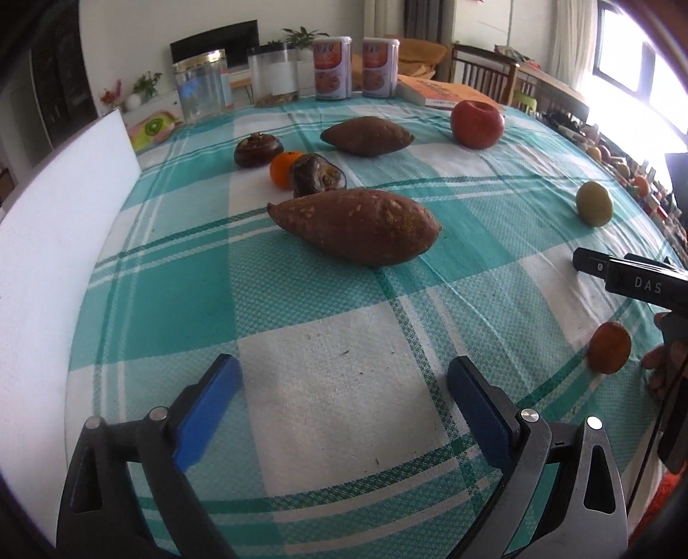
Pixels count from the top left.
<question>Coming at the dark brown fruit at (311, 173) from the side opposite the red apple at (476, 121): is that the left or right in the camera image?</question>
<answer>Left.</answer>
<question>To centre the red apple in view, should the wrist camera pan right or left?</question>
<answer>Right.</answer>
